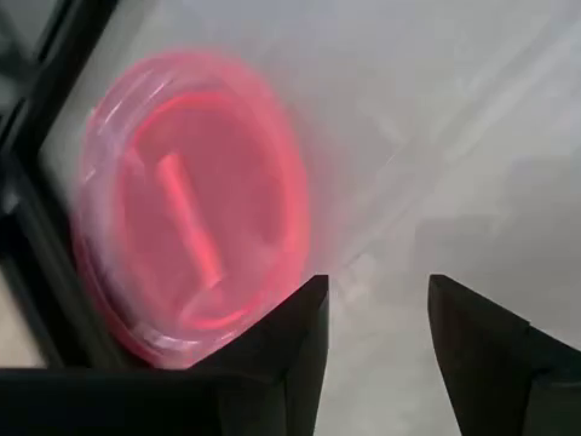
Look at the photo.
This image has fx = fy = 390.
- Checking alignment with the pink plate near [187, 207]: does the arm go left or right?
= left
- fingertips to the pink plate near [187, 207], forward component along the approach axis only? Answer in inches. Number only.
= 3.9
